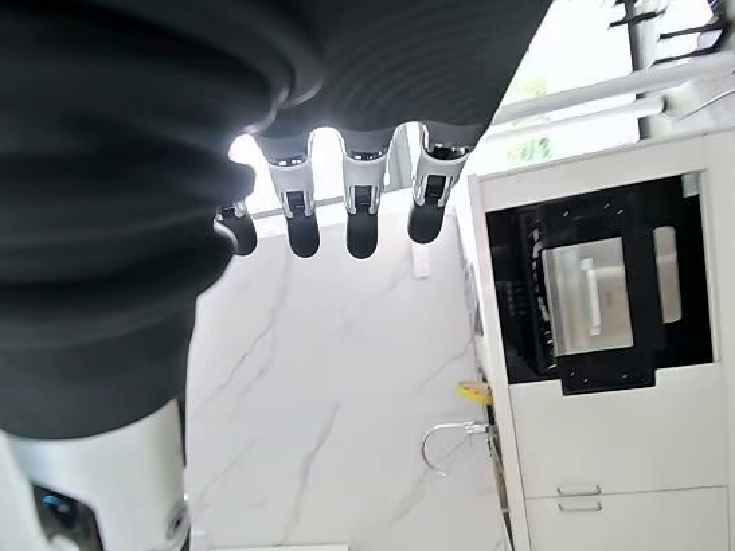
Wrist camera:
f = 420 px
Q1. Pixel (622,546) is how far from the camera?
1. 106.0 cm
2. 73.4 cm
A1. 1

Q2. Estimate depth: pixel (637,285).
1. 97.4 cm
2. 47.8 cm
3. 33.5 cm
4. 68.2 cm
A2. 1

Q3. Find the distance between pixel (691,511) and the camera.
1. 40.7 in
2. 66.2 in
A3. 1

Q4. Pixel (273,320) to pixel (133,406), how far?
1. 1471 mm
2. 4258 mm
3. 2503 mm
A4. 1

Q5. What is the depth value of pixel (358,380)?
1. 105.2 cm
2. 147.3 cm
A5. 2

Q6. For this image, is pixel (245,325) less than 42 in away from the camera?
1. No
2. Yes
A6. 1

